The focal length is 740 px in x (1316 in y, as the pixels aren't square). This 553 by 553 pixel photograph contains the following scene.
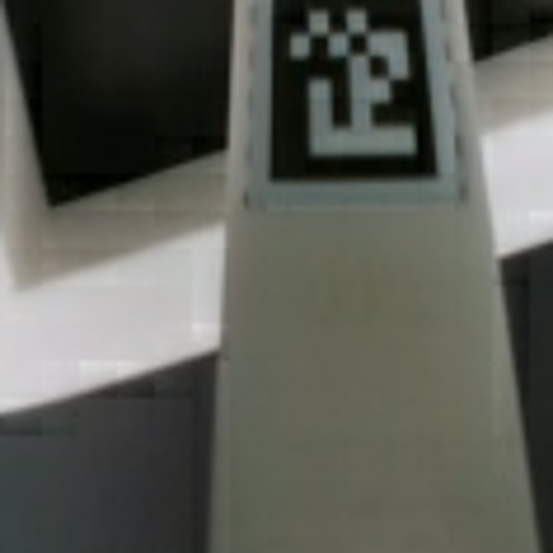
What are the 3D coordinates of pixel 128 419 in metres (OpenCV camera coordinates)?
(-0.048, 0.026, 0.246)

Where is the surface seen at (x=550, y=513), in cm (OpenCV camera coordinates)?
(9.4, 4.6, 25.2)

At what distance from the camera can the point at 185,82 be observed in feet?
0.704

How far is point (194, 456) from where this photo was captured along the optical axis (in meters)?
0.250

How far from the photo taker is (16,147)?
21.1 centimetres

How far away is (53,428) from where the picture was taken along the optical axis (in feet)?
0.814

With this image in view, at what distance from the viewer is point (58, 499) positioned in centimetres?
25.5

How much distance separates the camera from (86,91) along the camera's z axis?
0.216 meters

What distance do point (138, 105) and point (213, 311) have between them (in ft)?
0.142

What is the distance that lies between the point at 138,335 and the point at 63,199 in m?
0.039

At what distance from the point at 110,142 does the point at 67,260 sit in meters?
0.025

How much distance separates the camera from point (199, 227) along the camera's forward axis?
19.8 cm

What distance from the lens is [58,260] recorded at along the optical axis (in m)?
0.207

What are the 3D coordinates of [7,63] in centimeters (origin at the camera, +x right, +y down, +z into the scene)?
(-7.5, -3.3, 20.9)

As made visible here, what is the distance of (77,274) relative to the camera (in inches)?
7.92

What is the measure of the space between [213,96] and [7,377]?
7.2cm

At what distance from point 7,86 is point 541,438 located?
17.7cm
